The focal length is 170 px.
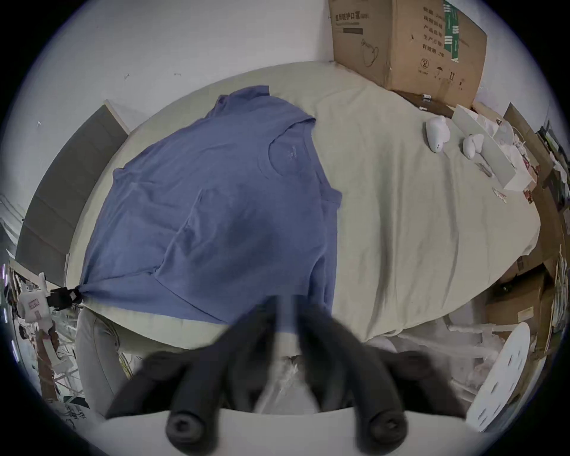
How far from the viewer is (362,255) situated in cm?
16.6

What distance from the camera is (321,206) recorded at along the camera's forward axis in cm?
19.9

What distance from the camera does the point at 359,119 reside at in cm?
27.7

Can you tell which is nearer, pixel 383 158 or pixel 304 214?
pixel 304 214

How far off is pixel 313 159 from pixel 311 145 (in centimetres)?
3.4

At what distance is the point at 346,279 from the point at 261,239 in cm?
10.3

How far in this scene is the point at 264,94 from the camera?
36.1 cm

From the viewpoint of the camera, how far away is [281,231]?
0.193 m

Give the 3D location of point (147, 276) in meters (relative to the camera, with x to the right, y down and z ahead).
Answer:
(-0.211, 0.075, 0.197)

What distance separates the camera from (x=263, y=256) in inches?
7.42

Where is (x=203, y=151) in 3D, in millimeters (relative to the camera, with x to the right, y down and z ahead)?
(-172, -162, 304)

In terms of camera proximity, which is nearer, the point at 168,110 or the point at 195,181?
the point at 195,181

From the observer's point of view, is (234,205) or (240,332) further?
(234,205)

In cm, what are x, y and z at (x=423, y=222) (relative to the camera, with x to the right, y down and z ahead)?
(17.4, -0.8, 16.7)

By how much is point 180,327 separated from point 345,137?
0.382 meters

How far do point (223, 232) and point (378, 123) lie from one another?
1.161 feet

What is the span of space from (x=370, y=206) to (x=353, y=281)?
0.095 m

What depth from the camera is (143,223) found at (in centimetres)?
25.0

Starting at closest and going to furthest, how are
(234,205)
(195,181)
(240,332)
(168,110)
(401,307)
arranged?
(240,332) → (401,307) → (234,205) → (195,181) → (168,110)

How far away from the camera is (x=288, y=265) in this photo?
181mm

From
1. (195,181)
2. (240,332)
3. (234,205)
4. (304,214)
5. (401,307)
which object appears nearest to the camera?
(240,332)

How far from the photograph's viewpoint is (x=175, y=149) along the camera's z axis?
13.52 inches

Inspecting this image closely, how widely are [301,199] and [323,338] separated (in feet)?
0.557
